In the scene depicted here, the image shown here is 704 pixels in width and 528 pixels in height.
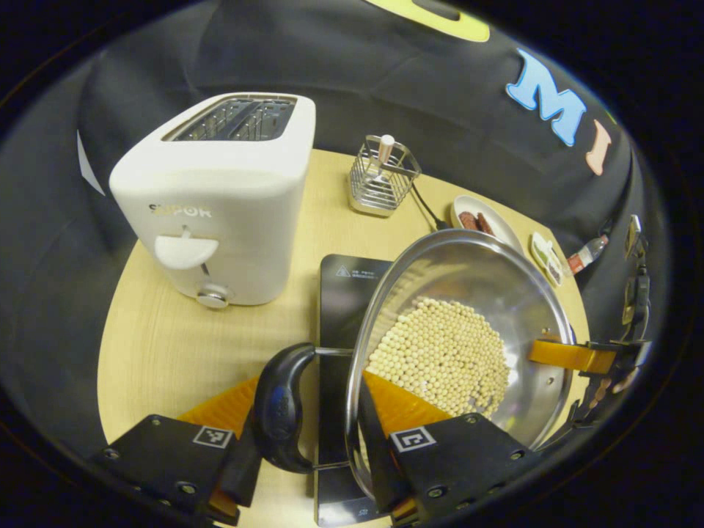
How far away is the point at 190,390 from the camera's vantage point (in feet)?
0.505

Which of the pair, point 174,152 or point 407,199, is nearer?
point 174,152

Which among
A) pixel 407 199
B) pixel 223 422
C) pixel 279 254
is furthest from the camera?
pixel 407 199

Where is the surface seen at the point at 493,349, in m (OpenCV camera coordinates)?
(0.171, 0.110, 0.223)

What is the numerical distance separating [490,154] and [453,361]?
59.7 centimetres

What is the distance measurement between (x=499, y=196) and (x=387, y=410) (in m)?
0.791

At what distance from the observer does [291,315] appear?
239 mm

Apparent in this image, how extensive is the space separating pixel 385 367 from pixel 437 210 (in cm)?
38.8

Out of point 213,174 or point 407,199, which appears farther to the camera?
point 407,199

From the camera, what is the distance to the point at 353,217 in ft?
1.165

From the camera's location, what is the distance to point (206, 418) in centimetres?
6.4

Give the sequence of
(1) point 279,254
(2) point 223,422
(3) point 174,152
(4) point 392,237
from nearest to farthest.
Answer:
(2) point 223,422 → (3) point 174,152 → (1) point 279,254 → (4) point 392,237

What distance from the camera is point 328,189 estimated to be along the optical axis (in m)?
0.380

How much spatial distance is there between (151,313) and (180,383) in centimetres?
9.4

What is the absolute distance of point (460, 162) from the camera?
1.707ft

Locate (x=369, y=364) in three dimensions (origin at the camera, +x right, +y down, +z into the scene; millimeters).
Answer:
(16, 88, 168)

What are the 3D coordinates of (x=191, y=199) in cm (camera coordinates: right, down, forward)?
(-8.5, -4.0, 10.0)

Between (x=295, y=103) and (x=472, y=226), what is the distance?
1.346 feet

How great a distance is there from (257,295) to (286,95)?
0.921 feet

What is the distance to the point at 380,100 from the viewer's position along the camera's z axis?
36.2 centimetres

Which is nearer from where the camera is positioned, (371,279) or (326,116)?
(371,279)

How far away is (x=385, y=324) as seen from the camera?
0.613 feet

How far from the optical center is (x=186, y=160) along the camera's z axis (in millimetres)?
89
